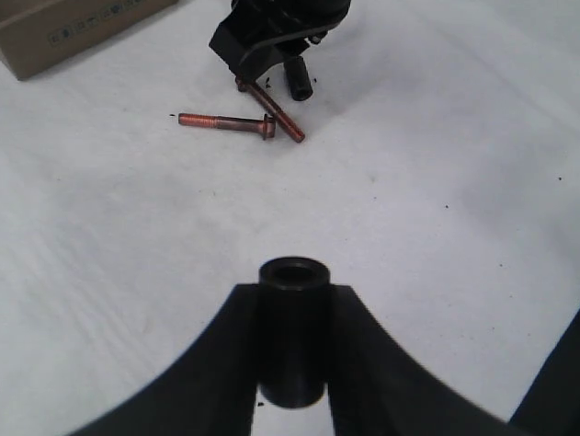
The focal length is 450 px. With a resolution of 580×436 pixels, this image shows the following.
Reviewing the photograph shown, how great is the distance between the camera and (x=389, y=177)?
35.4cm

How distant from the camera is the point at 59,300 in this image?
28.4cm

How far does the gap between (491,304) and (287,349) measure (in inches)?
10.33

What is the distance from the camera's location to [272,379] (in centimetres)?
10.8

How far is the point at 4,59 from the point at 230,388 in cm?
33.7

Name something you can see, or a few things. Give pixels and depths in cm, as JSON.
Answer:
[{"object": "black sleeve", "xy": [294, 336], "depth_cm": 10.3}]

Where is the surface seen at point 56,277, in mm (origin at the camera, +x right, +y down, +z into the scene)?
(-146, 37, 289)

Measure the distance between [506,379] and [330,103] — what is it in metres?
0.238

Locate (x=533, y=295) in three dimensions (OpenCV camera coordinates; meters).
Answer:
(0.174, 0.055, 0.331)

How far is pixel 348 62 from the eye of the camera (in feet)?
1.298

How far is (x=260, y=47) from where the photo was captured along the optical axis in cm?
26.1

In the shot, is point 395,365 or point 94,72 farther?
point 94,72

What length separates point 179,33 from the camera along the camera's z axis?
38.3cm

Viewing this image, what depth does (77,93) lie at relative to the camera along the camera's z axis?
1.124 ft

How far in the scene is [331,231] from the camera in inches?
12.95

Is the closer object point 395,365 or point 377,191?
point 395,365

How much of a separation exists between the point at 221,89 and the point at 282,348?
298 millimetres
